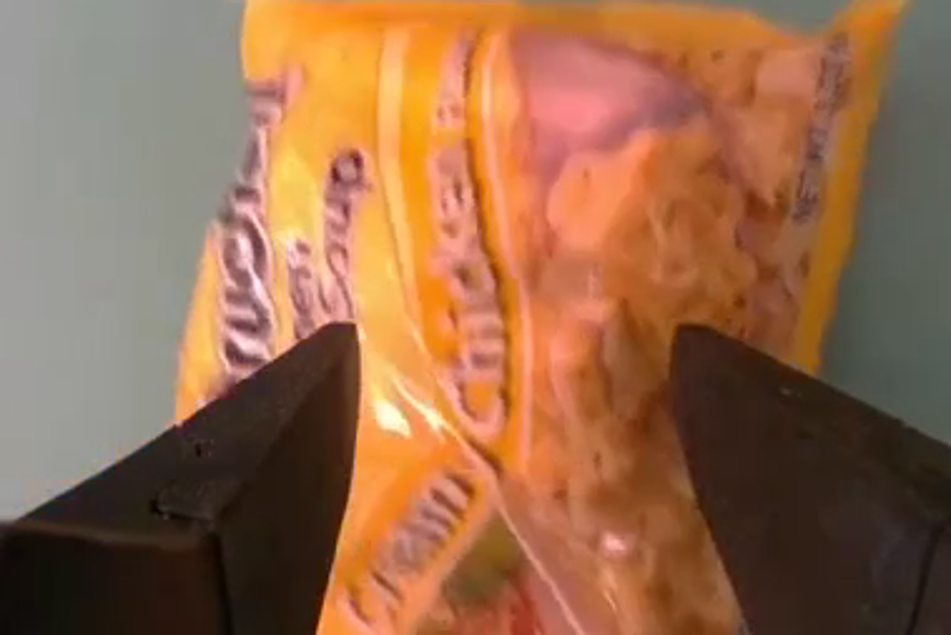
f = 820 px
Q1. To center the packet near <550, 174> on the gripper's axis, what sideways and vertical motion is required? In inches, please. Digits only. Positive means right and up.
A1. [0.2, 0.8]

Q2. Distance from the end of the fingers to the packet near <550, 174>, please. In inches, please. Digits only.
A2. 1.1

